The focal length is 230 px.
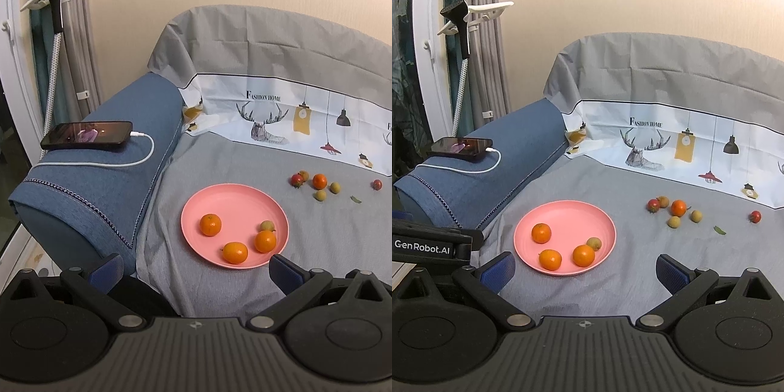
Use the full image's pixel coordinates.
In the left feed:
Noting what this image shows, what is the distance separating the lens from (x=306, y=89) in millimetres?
659

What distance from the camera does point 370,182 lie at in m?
0.529

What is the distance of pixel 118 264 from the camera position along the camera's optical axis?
128mm

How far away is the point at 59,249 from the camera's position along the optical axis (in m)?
0.295

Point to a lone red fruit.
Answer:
[377, 185]

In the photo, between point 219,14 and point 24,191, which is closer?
point 24,191

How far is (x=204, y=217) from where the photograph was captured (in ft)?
1.303

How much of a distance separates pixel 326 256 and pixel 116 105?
0.555 metres

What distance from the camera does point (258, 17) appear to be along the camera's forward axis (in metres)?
0.565

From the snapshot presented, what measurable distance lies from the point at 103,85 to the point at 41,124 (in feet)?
1.234

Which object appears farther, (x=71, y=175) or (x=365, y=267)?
(x=365, y=267)

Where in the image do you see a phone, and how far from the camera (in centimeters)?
[88, 136], 33.8 centimeters

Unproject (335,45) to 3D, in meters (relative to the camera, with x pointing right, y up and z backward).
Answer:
(0.502, 0.550, -0.554)

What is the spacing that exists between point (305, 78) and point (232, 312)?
2.472 ft

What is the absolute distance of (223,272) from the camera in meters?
0.350

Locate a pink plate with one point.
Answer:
(234,199)

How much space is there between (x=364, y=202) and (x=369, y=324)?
57.3cm

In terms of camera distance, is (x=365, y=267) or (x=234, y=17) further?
(x=234, y=17)

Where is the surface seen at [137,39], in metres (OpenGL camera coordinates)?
(-0.266, 0.704, -0.807)

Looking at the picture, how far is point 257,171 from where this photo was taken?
0.557 metres

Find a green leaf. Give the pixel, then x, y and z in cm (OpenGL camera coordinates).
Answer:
[355, 199], at (41.6, -0.7, -47.7)
